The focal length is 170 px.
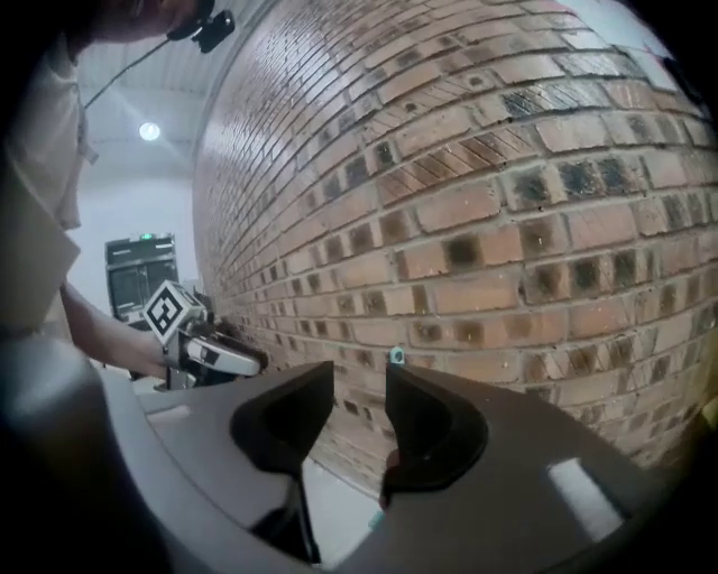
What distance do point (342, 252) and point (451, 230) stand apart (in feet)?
0.663

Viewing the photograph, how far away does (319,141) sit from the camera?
1.037 ft

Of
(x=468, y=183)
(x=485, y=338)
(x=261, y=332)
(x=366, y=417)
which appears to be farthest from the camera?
(x=261, y=332)

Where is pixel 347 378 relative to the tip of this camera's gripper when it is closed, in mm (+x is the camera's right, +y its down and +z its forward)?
(-26, 199, 298)

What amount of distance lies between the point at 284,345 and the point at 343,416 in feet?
1.091

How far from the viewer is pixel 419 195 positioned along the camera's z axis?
226mm

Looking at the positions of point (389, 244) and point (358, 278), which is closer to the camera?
point (389, 244)

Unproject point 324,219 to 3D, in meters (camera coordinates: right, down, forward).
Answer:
(-0.075, -0.134, 0.346)

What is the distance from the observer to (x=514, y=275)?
17.2cm

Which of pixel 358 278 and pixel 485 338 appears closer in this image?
pixel 485 338

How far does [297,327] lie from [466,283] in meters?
0.467

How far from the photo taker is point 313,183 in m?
0.348

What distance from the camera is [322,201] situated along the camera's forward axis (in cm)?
34.1

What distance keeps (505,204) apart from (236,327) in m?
1.570

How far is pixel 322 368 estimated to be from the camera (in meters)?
0.090

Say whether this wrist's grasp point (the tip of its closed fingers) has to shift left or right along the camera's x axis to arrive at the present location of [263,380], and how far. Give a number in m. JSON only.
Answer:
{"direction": "left", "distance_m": 0.033}

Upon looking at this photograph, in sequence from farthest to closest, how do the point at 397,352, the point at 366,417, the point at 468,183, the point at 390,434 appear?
1. the point at 366,417
2. the point at 390,434
3. the point at 397,352
4. the point at 468,183

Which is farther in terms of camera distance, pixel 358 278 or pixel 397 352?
pixel 358 278

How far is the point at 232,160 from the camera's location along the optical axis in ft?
2.269

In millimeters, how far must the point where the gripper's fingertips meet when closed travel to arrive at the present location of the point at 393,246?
204

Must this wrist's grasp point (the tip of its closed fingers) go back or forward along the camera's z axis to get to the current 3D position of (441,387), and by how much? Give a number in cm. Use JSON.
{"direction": "back", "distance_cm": 4.6}

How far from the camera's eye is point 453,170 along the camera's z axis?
19.0 centimetres

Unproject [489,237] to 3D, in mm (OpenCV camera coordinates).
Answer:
(167, -57, 183)

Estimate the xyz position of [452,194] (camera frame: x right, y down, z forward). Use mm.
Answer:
(126, -119, 199)

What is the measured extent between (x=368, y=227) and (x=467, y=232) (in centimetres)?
15.8

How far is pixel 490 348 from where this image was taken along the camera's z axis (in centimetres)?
20.1

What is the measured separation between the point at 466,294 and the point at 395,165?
22.4cm
